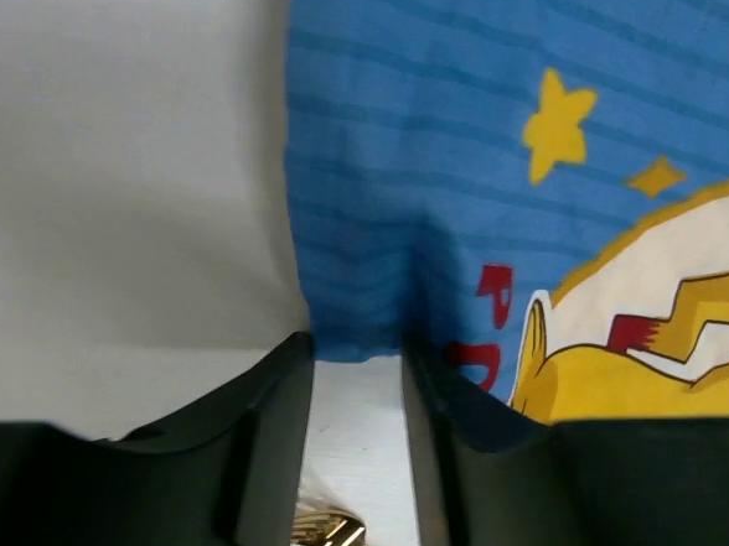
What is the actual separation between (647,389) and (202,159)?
0.17m

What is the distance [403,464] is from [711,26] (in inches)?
6.49

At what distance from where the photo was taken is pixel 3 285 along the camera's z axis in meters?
0.13

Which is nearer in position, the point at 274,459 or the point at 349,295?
the point at 274,459

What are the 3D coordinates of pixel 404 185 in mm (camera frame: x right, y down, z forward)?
(10, -22, 121)

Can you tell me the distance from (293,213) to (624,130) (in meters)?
0.09

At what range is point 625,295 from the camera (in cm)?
15.6

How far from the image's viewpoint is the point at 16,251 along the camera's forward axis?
12.4cm

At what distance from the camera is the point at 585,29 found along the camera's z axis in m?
0.12

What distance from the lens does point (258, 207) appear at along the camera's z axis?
0.419 feet

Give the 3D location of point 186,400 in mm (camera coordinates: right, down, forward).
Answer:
(-56, 40, 153)

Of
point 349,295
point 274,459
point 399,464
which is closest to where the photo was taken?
point 274,459

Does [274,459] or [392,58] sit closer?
[274,459]

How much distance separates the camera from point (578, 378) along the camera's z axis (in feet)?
0.54

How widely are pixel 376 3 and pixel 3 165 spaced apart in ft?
0.31

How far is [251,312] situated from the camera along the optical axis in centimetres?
14.1

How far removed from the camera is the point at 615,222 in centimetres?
14.3

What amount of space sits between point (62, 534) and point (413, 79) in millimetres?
106

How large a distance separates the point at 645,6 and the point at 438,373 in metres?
0.10

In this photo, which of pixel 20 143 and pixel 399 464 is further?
pixel 399 464

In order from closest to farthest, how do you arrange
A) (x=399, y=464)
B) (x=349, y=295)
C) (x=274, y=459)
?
(x=274, y=459)
(x=349, y=295)
(x=399, y=464)

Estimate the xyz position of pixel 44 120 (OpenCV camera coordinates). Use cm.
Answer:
(-7.3, -3.5, 11.2)

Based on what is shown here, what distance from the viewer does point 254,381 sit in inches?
3.90
